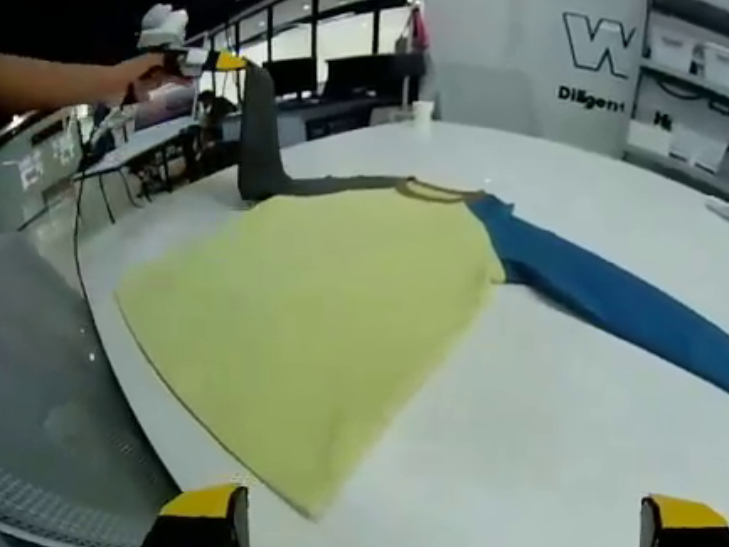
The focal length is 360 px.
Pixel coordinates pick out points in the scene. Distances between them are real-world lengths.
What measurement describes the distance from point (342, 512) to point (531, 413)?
123mm

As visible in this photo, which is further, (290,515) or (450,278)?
(450,278)

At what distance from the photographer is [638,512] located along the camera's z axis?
11.1 centimetres

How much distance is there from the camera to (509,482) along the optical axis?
0.147 metres

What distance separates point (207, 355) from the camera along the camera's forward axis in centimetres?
25.0

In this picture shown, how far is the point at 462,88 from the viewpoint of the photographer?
4.100 feet

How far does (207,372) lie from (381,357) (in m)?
0.128

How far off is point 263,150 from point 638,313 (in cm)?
54.5

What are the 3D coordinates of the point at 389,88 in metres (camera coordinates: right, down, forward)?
(0.134, -1.533, 2.656)

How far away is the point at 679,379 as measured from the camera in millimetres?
180

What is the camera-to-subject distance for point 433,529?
132 millimetres

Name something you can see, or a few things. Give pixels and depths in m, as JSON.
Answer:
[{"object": "yellow long-sleeved shirt", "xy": [317, 308], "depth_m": 0.286}, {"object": "white table", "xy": [603, 418], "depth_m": 0.168}]

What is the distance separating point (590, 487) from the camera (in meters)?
0.133

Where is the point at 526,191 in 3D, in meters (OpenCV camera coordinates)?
(0.251, -0.141, 0.521)

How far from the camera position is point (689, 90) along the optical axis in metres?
1.420

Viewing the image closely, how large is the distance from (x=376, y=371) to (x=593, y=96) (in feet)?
8.961

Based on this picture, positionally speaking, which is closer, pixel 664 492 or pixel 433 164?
pixel 664 492

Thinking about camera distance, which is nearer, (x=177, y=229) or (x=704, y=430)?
(x=704, y=430)
